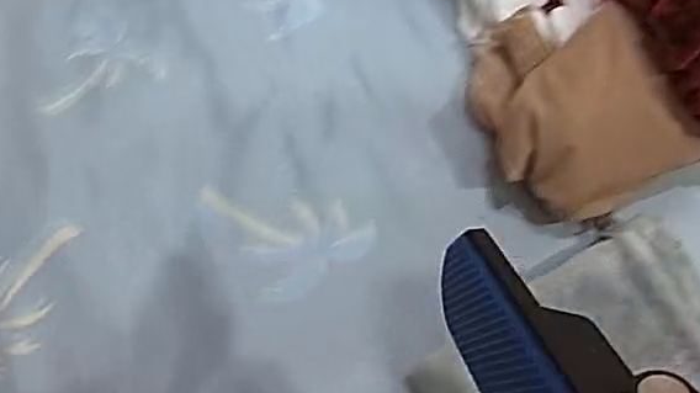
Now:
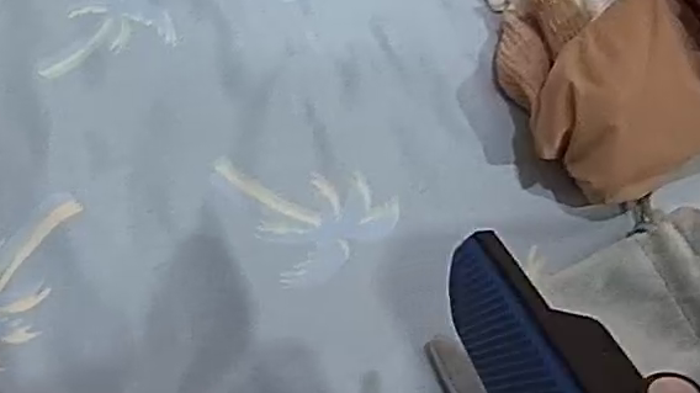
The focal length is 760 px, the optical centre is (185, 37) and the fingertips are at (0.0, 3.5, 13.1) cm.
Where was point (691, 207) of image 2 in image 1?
[653, 219]
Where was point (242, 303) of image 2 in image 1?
[224, 319]
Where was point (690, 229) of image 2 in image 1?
[652, 237]
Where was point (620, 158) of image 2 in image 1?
[581, 177]
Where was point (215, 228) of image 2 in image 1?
[200, 250]
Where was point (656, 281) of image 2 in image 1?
[623, 285]
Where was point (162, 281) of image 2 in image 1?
[149, 299]
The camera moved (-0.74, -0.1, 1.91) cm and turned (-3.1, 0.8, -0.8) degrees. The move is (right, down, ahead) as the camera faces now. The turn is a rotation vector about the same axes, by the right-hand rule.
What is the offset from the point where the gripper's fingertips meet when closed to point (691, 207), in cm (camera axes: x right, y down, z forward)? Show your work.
Match in image 1: (653, 219)
Lens distortion: too large to triangulate
Depth by eye: about 18.3 cm
Right of the camera: about 14.9 cm
Down from the camera: about 5.0 cm
From the fingertips = (right, down, depth) - fingertips = (14.9, 5.0, 18.3) - (0.0, 3.5, 13.1) = (14.9, 1.5, 5.2) cm
Between the fingers? no
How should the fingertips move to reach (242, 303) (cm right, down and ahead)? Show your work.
Match in image 1: (224, 319)
Lens distortion: noticeable, but triangulation still works here
Without the rotation = (224, 319) rotated by (3.1, -0.8, 0.8) degrees = (209, 273)
Disparity in x = 209 - 242 = -33 px
Pixels from centre = 209 - 185 = 24 px
Depth = (focal length * move right - pixels from centre * move ahead) / disparity = (760 * (-0.74) - 24 * 1.91) / (-33) = (-562.4 - 45.84) / (-33) = -608.24 / (-33) = 18.4 cm
Right of the camera: about 1.4 cm
Down from the camera: about 6.8 cm
From the fingertips = (right, down, depth) - fingertips = (1.4, 6.8, 18.4) - (0.0, 3.5, 13.1) = (1.4, 3.3, 5.3) cm
Between the fingers? no
